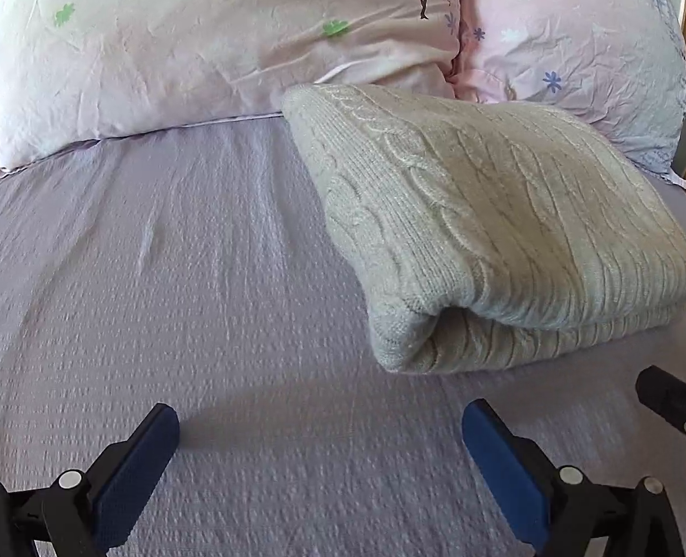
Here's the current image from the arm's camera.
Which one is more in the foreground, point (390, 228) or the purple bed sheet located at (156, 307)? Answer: The closer one is point (390, 228).
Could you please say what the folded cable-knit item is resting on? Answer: It is resting on a greyish-purple sheet.
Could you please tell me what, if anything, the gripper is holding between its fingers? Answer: The gripper is open and isn't holding anything.
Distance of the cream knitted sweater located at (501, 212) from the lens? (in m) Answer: It's 0.101 m away.
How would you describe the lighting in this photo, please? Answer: Soft, fairly bright daylight
